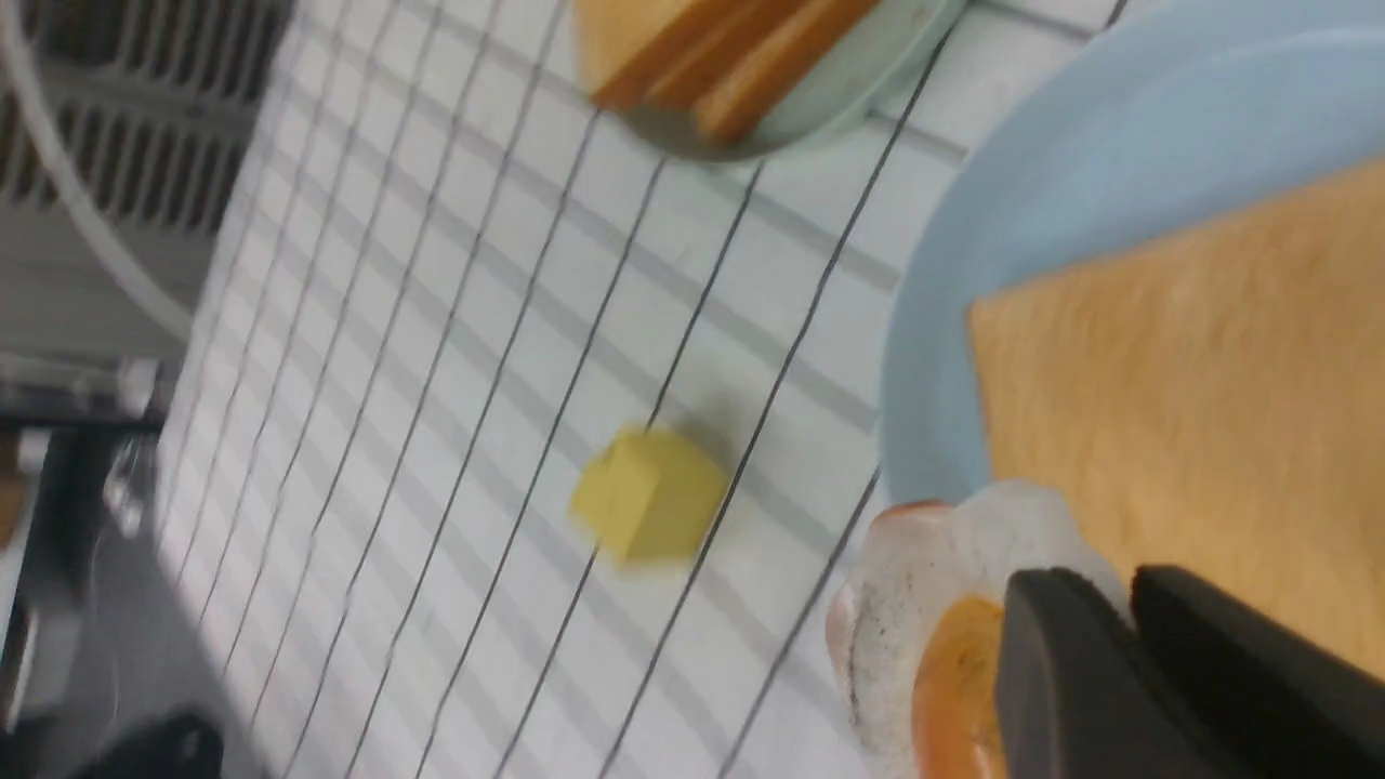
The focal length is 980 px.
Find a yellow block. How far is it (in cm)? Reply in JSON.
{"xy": [646, 496], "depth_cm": 32.9}
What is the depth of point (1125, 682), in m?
0.089
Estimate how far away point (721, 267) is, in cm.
34.9
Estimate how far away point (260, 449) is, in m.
0.614
